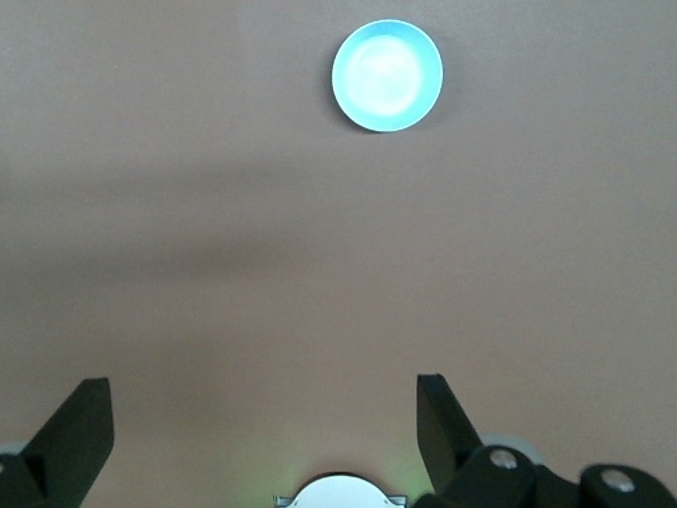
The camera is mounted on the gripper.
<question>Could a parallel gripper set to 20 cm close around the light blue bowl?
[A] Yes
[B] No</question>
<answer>A</answer>
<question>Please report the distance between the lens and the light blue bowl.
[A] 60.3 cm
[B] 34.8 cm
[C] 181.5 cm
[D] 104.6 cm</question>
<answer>A</answer>
